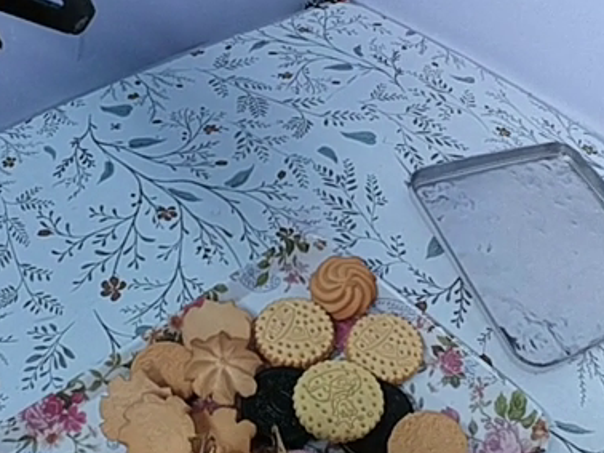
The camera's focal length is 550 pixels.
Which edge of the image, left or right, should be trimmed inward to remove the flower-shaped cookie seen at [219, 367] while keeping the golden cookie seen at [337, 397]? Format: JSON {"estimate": "left"}
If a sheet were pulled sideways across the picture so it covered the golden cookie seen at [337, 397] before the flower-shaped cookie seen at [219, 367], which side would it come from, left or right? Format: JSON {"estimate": "right"}
